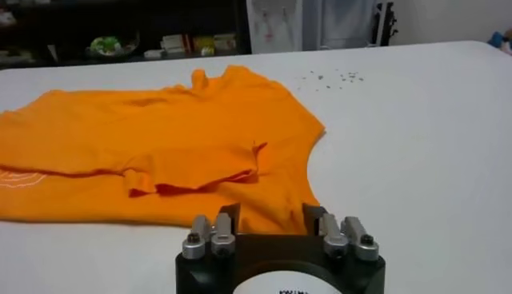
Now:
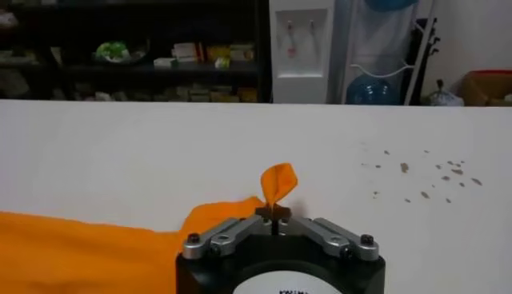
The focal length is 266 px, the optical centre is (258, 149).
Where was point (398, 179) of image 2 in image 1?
[314, 83]
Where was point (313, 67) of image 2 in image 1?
[288, 50]
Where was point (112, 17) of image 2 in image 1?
[103, 14]
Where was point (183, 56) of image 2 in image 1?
[171, 47]
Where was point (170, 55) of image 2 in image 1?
[159, 47]
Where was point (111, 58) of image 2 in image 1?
[104, 52]
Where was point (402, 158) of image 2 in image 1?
[320, 74]
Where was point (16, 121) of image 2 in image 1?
[48, 78]
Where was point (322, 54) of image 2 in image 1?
[295, 38]
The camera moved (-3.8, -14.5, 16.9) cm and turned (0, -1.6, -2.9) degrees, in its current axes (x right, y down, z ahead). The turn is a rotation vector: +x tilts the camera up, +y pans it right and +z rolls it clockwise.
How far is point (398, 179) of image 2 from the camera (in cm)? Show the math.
Same point in image 1: (314, 83)
Lens distortion: small
Corrected for the turn = (314, 83) rotated by (0, 1.6, 2.9) degrees = (325, 86)
Disparity in y = 86 - 179 = -93 px
Pixels from centre = 86 - 149 = -63 px
Depth = (focal length * move down - pixels from centre * move ahead) / disparity = (266 * (-14.5) - (-63) * 16.9) / (-93) = (-3857 - (-1064.7)) / (-93) = -2792.3 / (-93) = 30.0 cm
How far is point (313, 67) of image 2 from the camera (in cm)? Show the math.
Same point in image 1: (288, 50)
Lens distortion: small
Corrected for the turn = (288, 50) rotated by (0, 1.6, 2.9) degrees = (301, 51)
Disparity in y = 51 - 67 = -16 px
Pixels from centre = 51 - 149 = -98 px
Depth = (focal length * move down - pixels from centre * move ahead) / disparity = (266 * (-14.5) - (-98) * 16.9) / (-16) = (-3857 - (-1656.2)) / (-16) = -2200.8 / (-16) = 137.6 cm
